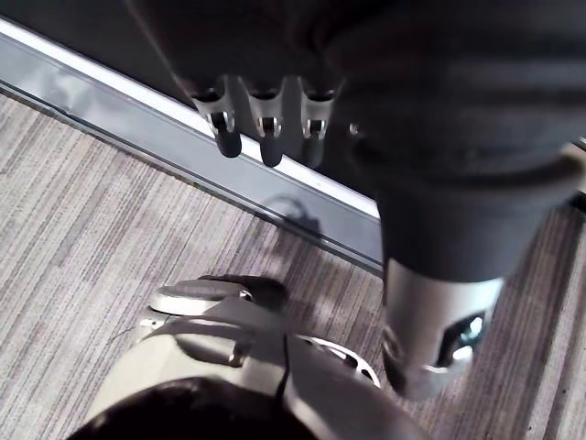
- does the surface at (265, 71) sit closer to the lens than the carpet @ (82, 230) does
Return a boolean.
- true
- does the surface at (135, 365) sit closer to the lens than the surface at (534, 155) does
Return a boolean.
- false
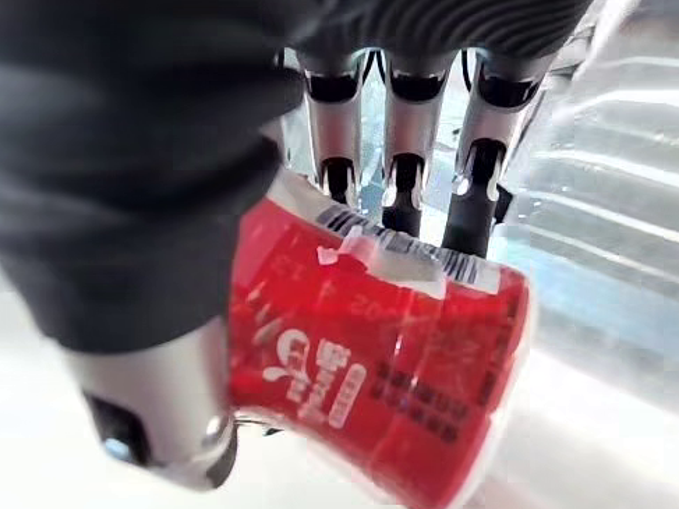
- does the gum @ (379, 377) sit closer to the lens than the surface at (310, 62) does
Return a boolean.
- true
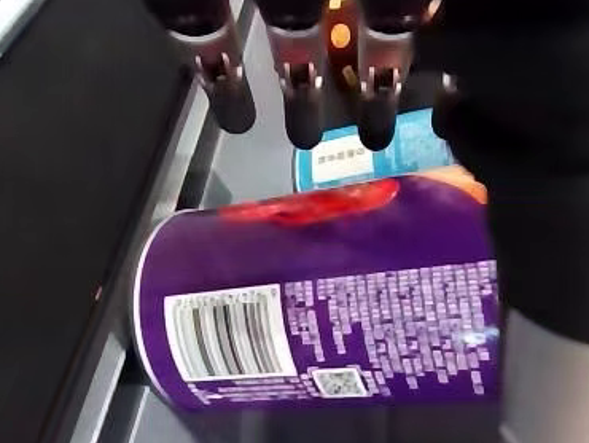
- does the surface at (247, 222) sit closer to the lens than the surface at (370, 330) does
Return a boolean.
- false
